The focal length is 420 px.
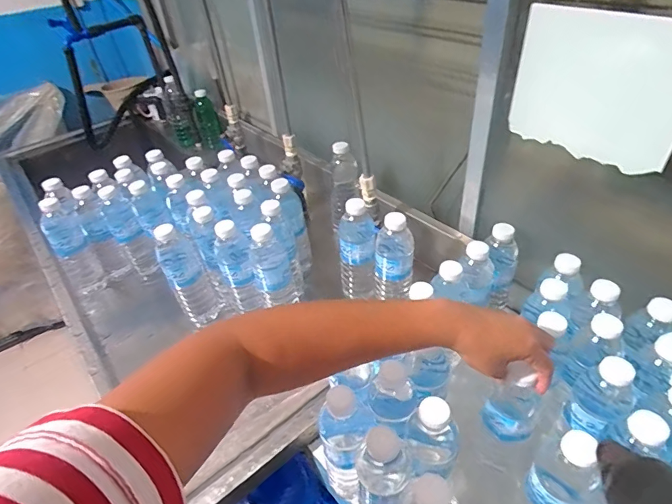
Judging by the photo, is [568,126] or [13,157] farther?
[13,157]

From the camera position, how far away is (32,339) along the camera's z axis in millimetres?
1993

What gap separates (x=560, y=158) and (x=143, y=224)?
0.767 metres

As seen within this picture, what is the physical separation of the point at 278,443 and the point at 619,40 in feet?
2.146

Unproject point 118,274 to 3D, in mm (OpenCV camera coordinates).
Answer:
(-474, 48, 919)

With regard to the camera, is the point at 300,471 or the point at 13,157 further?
the point at 13,157

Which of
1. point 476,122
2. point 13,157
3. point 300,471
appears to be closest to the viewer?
point 476,122

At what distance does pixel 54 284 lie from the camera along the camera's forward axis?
0.911 metres

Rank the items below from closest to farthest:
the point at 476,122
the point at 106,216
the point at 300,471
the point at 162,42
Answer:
the point at 476,122 < the point at 106,216 < the point at 300,471 < the point at 162,42

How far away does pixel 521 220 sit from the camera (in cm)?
72.2

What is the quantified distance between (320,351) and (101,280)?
29.33 inches

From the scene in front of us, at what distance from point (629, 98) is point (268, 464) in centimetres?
64.5

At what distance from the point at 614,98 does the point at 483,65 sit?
0.172 m

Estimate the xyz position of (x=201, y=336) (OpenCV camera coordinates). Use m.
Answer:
(-0.108, 0.068, 0.337)

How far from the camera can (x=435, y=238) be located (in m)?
0.791

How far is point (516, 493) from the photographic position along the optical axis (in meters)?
0.547

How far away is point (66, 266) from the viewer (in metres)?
0.859

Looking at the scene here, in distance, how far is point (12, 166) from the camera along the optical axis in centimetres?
169.2

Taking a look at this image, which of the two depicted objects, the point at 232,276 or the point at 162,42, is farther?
the point at 162,42

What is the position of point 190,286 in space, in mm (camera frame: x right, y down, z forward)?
(-255, 60, 737)

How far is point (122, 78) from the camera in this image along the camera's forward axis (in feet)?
5.866

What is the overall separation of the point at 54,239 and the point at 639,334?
3.267 ft

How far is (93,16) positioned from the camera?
188.2cm
